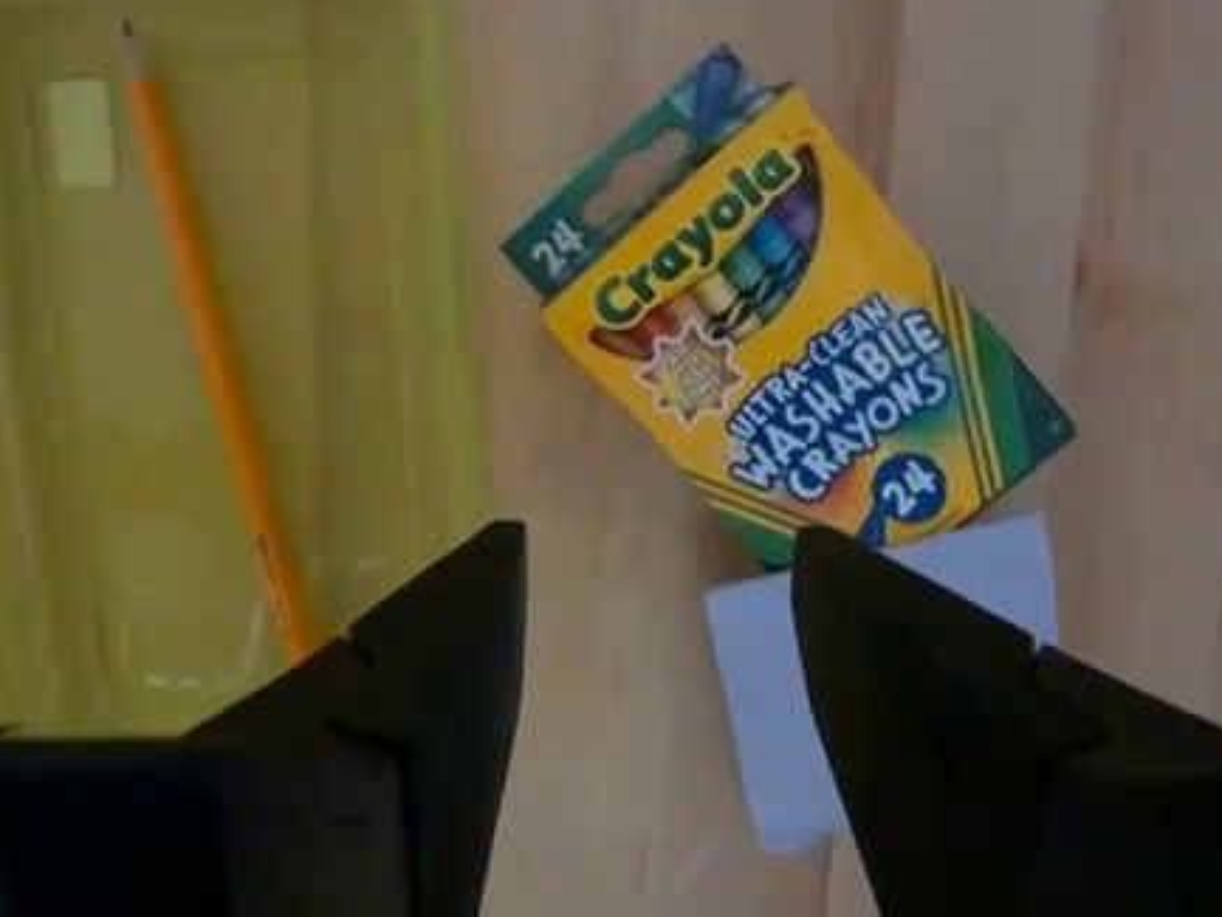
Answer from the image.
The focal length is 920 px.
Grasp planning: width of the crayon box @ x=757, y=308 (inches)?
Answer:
2.7
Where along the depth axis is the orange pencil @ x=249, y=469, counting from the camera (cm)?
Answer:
22.7
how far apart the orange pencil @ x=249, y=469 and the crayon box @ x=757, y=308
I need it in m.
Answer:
0.129
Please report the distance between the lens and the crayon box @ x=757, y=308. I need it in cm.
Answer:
19.7
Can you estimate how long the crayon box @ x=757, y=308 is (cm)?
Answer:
11.6
